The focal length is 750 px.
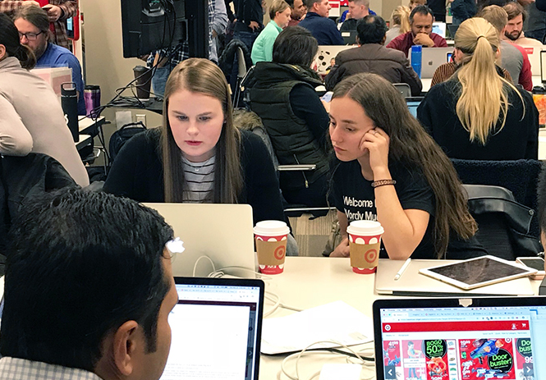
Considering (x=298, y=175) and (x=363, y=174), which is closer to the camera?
(x=363, y=174)

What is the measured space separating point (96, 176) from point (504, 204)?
2699 mm

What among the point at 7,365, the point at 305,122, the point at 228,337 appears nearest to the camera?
the point at 7,365

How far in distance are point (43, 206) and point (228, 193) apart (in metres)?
1.53

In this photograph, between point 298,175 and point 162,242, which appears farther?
point 298,175

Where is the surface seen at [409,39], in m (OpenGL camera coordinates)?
(1.27, 1.40, -7.04)

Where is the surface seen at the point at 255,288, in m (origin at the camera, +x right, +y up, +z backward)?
(-0.03, -0.20, -1.52)

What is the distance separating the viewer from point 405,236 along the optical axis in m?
2.33

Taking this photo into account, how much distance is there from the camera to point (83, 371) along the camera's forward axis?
2.97ft

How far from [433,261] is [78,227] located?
5.20ft

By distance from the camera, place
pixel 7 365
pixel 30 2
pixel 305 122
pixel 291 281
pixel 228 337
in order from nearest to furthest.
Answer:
1. pixel 7 365
2. pixel 228 337
3. pixel 291 281
4. pixel 305 122
5. pixel 30 2

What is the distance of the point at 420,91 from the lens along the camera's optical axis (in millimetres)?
5518

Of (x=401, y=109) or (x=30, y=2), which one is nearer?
(x=401, y=109)

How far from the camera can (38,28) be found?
4.79 m

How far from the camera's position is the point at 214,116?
2.47 metres

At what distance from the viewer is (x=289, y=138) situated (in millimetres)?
4254

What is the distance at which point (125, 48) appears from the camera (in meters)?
2.68

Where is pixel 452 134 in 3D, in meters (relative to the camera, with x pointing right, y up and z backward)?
(0.83, 0.26, -3.45)

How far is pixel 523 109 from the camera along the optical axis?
3.39 meters

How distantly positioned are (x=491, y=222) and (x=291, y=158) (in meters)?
1.90

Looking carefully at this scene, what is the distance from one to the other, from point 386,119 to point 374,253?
49cm

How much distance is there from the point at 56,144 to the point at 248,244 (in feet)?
6.01

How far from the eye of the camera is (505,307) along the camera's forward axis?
144 cm
